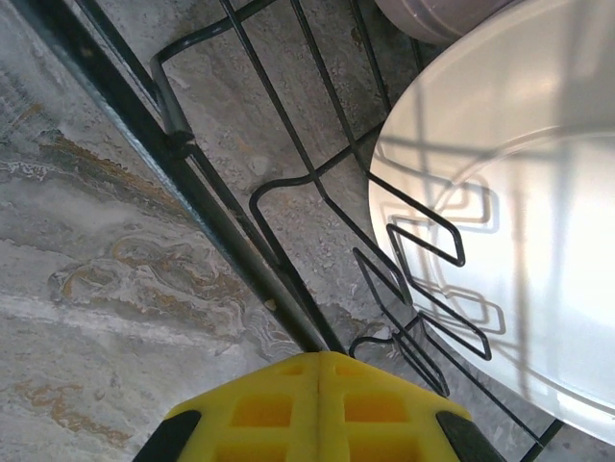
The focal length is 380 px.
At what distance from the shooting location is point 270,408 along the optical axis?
70mm

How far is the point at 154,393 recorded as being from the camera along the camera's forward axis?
213 millimetres

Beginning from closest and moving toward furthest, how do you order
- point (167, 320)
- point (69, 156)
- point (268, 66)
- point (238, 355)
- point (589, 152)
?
point (589, 152)
point (69, 156)
point (268, 66)
point (167, 320)
point (238, 355)

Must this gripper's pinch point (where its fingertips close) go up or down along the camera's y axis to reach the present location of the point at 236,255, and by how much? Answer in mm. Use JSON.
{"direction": "up", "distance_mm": 30}

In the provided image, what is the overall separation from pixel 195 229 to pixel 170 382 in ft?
0.312

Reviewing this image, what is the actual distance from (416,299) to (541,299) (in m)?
0.082

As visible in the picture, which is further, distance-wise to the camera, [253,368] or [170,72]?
[253,368]

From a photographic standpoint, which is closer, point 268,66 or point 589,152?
point 589,152

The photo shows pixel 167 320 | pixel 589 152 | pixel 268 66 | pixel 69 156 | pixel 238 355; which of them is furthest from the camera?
pixel 238 355

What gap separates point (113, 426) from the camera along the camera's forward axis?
0.683ft

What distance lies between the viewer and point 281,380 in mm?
74

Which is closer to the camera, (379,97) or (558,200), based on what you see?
(558,200)

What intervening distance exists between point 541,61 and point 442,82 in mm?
36

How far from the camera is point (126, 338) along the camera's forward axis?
0.192 meters

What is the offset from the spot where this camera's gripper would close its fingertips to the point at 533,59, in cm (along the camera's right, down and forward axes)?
(7.1, -9.1, 2.8)

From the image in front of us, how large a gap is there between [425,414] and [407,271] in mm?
180

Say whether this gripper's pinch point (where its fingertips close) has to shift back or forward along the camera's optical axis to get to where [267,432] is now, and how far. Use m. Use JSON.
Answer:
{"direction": "back", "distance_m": 0.035}

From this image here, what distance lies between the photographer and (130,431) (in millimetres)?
215

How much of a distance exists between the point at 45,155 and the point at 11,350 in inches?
3.57

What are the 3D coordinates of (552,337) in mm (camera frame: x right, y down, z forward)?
(123, 54, 191)

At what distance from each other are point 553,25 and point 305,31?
10.5 centimetres

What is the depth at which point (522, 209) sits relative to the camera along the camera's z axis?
15.8cm

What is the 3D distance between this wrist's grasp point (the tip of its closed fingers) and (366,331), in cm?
20.4

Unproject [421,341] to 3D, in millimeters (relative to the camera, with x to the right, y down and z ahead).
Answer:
(97, 97, 333)

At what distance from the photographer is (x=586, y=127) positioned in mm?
122

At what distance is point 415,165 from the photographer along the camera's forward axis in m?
0.181

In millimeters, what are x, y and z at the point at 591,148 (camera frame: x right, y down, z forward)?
(94, -28, 125)
